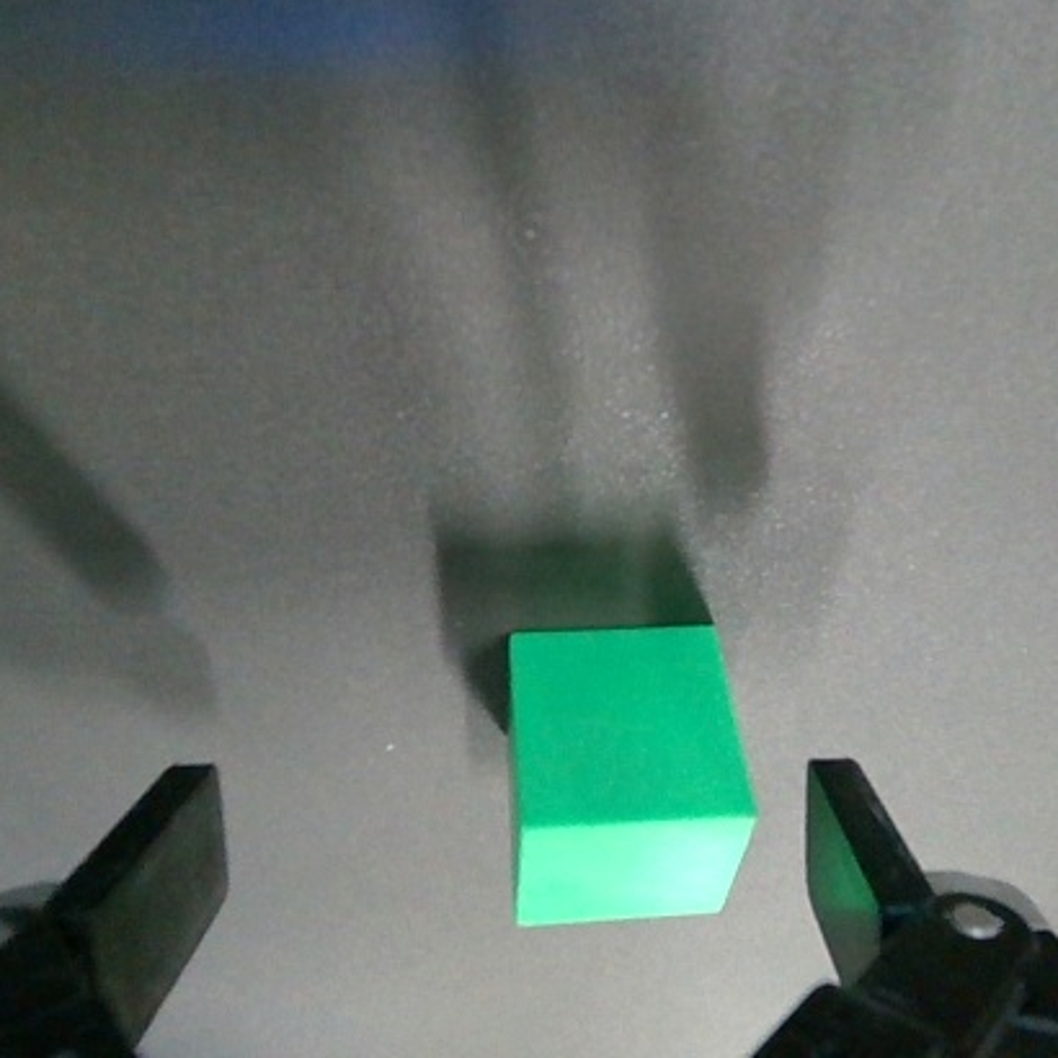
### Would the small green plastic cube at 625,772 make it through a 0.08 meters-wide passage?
Yes

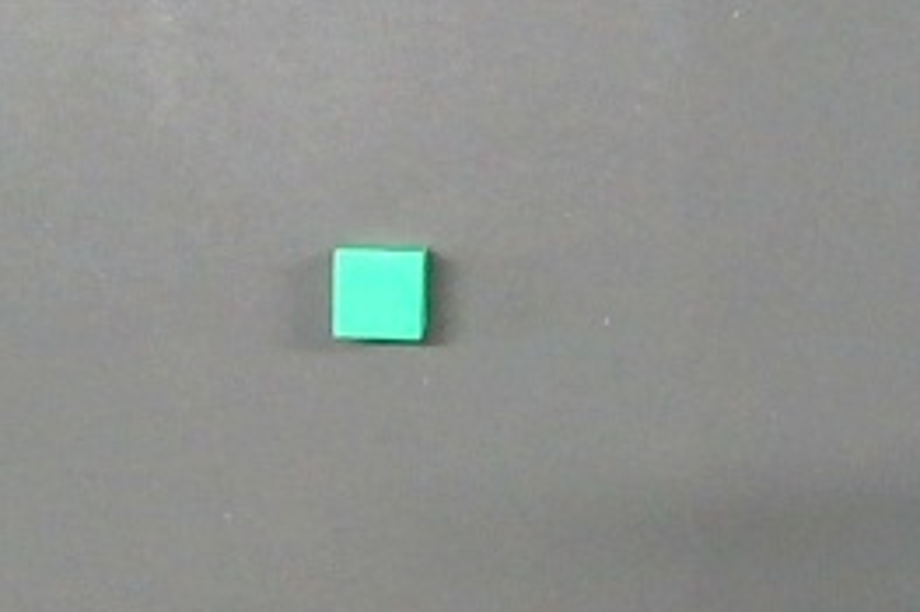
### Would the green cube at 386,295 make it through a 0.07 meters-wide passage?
Yes

